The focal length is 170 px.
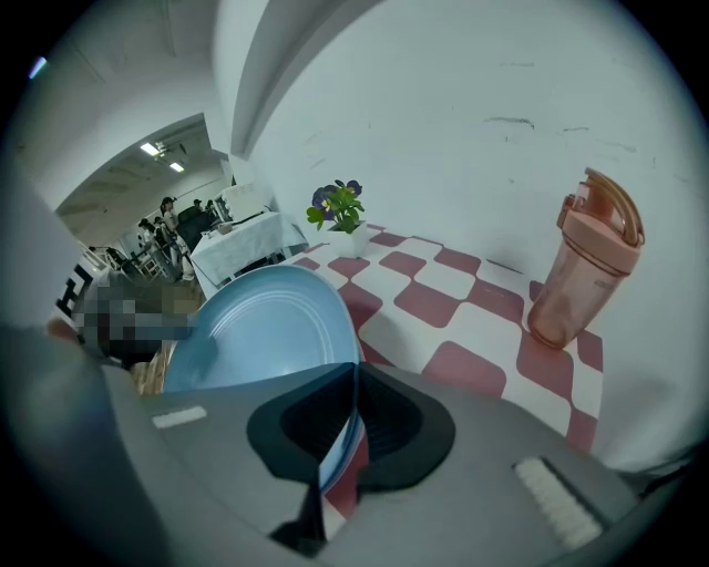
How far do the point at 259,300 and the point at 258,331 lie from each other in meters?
0.038

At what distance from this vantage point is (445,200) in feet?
0.969

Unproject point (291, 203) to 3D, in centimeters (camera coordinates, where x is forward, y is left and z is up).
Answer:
(95.0, 40.4, 48.0)

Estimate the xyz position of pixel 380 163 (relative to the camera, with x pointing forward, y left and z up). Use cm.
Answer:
(36.5, -5.9, 29.1)

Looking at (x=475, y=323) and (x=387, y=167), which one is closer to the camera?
(x=475, y=323)

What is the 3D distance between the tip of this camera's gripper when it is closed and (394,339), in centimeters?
10.0

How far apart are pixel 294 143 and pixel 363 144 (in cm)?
46.6

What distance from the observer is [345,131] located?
0.385m

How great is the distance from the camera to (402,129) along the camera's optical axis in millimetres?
275

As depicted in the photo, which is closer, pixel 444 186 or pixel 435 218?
pixel 444 186

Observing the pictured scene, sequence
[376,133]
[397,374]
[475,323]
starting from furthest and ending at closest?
1. [376,133]
2. [475,323]
3. [397,374]

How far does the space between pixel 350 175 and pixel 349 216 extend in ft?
0.875

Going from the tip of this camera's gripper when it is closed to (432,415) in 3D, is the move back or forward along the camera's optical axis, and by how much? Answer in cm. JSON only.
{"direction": "back", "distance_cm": 5.7}

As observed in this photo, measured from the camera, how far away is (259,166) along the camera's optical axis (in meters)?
1.163

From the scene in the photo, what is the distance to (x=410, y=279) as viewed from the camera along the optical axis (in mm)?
267

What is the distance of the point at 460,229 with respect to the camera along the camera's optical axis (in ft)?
0.984

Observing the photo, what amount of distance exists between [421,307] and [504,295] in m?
0.135

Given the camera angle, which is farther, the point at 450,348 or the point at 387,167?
the point at 387,167

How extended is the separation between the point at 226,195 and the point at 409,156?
1.185 meters

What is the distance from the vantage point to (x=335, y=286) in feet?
0.941

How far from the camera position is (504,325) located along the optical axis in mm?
168

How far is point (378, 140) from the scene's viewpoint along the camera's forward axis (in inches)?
13.05

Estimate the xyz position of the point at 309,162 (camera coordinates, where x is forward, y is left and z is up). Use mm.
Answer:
(597, 196, 490)

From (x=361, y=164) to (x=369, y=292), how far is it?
14.76 inches

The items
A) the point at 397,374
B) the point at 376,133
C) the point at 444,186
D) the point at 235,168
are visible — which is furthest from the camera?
the point at 235,168

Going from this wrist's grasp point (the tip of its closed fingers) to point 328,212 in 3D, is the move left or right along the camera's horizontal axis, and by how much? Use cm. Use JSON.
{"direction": "left", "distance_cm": 4.4}

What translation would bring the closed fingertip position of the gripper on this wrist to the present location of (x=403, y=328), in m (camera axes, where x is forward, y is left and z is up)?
(0.093, -0.066, -0.007)
